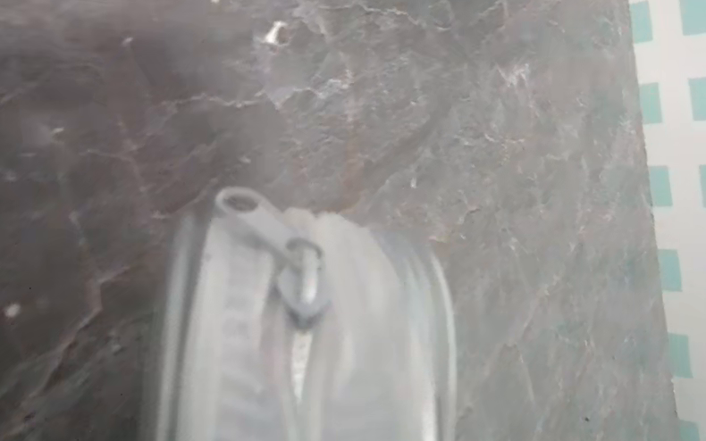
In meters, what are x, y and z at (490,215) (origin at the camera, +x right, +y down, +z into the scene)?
(0.051, -0.004, 0.243)

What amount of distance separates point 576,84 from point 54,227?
29.8 cm

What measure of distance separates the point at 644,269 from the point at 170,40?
38.7 cm

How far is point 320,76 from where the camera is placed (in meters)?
0.159

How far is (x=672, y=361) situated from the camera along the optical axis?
51.9cm

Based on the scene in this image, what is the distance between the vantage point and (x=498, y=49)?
0.834ft

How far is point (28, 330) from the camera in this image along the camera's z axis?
3.92 inches

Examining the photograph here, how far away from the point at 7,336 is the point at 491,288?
181 mm

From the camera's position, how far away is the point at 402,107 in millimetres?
193

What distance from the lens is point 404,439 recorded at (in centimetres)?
7.1

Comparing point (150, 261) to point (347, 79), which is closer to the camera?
point (150, 261)

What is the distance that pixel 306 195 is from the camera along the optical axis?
155mm

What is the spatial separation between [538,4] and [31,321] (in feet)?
0.873

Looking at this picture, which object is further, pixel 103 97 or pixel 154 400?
pixel 103 97

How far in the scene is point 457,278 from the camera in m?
0.222

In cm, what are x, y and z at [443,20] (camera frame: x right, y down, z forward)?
(3.3, -6.9, 21.5)
